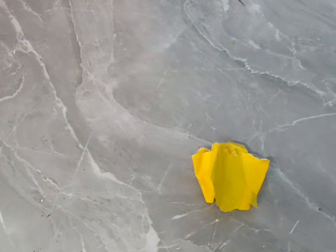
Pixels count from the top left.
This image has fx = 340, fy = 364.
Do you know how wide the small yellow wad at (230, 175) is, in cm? 5.3 centimeters
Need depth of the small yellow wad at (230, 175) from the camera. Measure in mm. 254 millimeters
